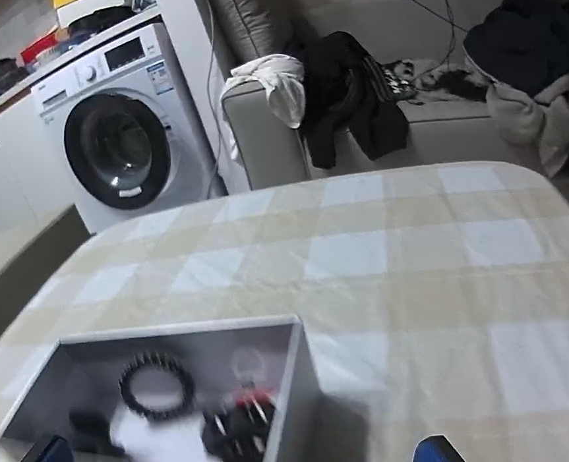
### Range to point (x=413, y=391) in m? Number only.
0.22

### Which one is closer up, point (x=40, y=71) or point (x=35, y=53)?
point (x=40, y=71)

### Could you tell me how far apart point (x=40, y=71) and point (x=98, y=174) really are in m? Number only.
0.51

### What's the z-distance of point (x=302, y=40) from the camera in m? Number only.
1.54

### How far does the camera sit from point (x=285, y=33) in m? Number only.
1.40

